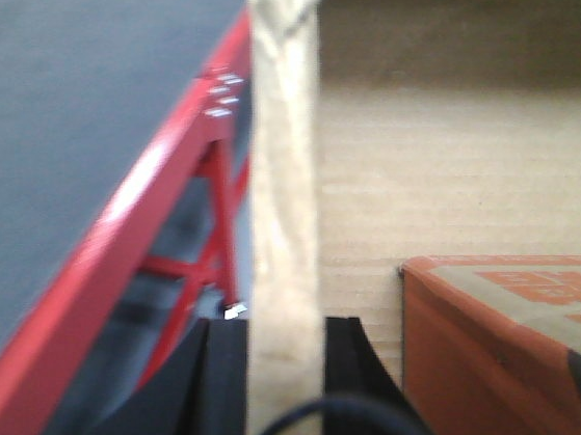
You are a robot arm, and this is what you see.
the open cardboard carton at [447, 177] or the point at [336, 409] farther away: the open cardboard carton at [447, 177]
